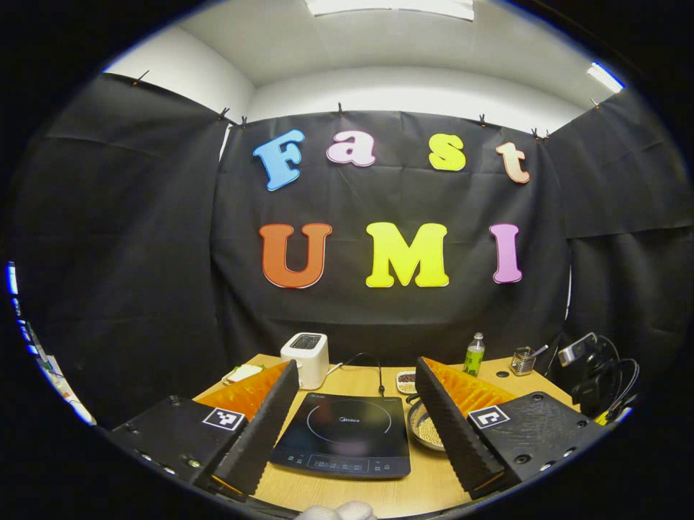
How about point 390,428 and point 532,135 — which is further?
point 532,135

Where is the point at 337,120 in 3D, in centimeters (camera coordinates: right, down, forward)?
(-6.0, -78.6, 95.0)

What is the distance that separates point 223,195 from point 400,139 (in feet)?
2.854

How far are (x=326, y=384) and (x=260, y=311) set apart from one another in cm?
45.0

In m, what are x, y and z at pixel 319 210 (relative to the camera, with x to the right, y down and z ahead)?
(-0.116, -0.232, 0.932)

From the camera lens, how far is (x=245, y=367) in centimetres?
63.4

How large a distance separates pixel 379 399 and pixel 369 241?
2.110 feet

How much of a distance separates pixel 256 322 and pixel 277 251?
0.362 meters

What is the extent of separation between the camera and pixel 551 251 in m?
0.790

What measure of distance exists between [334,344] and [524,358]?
0.735 meters

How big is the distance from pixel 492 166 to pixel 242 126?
1.332 meters

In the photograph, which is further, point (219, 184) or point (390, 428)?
point (219, 184)

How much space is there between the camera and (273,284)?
92.2cm

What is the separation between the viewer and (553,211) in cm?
77.8

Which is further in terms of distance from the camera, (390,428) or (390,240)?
(390,240)

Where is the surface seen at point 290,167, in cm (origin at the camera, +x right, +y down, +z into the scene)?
(-26.0, -48.1, 95.8)

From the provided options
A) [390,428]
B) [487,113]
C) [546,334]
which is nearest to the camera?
[390,428]

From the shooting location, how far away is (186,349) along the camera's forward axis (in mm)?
707

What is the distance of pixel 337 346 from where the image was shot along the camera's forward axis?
88.5 centimetres

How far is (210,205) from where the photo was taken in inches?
35.38

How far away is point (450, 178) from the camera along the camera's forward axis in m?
0.882

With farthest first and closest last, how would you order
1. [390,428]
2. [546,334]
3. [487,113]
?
[487,113]
[546,334]
[390,428]

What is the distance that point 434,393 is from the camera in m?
0.099
